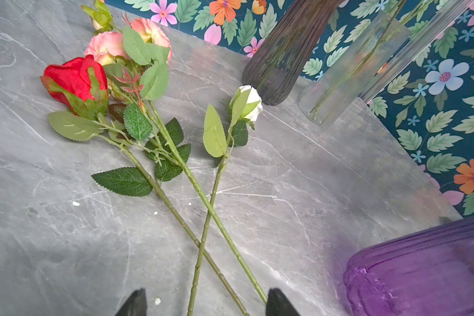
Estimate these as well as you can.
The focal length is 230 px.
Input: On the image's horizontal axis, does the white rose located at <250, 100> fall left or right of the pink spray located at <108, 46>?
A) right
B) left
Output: A
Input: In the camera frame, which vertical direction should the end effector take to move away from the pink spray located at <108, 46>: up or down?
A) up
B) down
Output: B
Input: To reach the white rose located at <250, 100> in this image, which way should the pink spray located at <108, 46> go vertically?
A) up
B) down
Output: B
